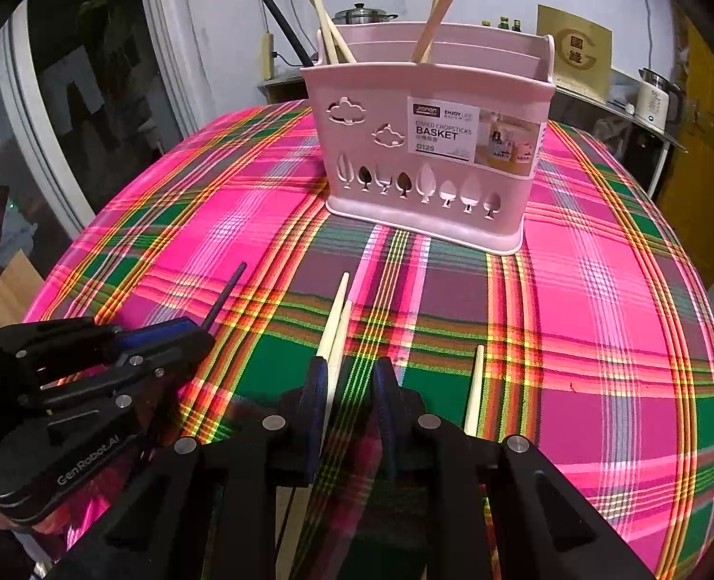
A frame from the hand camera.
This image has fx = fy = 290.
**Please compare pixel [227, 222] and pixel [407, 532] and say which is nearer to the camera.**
Pixel [407, 532]

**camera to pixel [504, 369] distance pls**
12.1 centimetres

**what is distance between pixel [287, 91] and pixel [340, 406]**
144.0 centimetres

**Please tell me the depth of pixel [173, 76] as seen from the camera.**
75.1 centimetres

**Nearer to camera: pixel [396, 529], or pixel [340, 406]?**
Pixel [396, 529]

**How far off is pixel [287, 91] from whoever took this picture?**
112.2 centimetres

